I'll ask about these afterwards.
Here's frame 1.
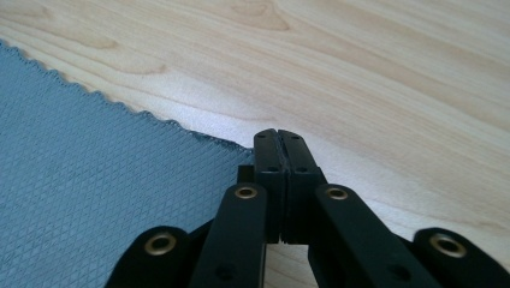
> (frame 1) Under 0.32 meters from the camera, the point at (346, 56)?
Yep.
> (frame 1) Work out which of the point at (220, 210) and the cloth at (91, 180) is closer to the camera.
point at (220, 210)
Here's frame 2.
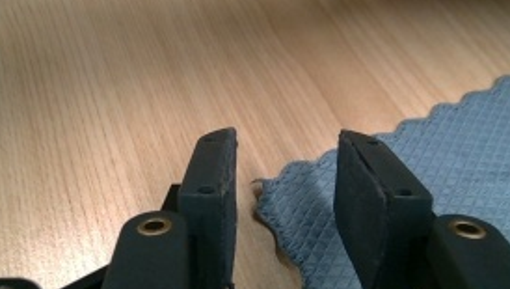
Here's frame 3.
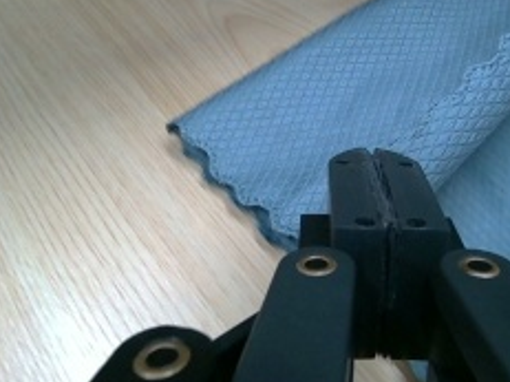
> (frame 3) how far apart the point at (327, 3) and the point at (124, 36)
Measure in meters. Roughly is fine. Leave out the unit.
0.08
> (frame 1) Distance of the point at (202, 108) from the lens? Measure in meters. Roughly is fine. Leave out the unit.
0.13
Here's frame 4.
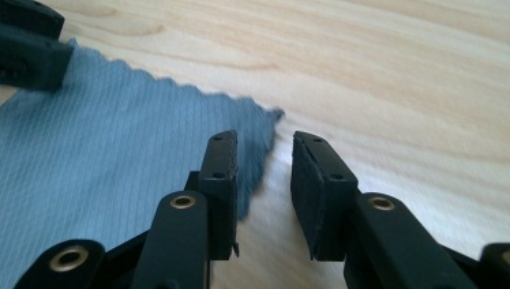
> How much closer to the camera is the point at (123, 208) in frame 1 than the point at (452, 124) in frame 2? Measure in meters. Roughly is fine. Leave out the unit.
0.04
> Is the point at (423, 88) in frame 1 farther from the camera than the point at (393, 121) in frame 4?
Yep.
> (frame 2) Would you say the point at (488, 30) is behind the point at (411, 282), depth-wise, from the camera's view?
Yep.
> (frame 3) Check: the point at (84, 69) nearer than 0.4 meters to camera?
Yep.
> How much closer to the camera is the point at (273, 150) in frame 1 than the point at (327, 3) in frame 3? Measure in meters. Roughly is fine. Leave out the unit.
0.10
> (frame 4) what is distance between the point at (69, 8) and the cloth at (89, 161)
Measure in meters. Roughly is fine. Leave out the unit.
0.10
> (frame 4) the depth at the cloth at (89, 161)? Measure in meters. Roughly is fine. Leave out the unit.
0.12
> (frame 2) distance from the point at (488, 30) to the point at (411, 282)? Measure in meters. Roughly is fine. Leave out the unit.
0.12
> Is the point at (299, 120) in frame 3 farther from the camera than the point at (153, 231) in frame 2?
Yep.
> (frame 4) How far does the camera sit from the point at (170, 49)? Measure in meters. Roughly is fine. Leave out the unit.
0.15
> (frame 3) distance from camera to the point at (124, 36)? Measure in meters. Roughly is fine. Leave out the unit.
0.20
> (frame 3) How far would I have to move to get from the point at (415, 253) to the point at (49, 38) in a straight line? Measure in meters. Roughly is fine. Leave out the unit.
0.18
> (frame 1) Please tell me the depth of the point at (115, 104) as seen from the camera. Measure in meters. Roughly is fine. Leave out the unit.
0.13
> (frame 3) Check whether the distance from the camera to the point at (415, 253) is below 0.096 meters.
Yep.
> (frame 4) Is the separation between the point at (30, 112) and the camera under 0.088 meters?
Nope.
